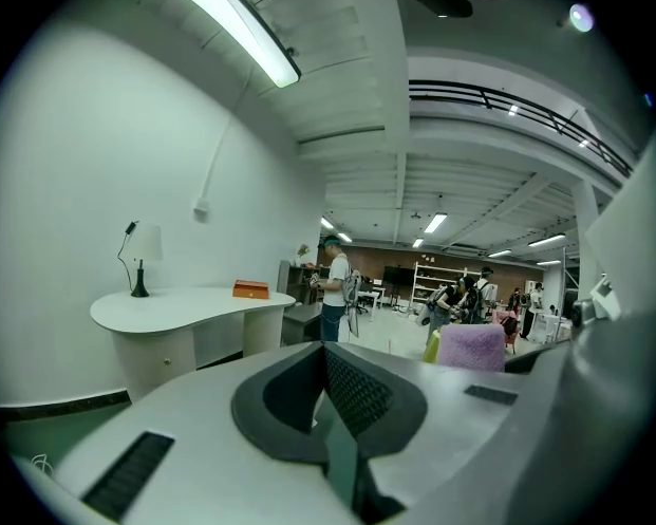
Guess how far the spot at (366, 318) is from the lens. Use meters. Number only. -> 4.12
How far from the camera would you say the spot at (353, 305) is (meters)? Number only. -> 1.84
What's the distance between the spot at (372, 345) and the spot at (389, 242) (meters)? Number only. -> 3.90
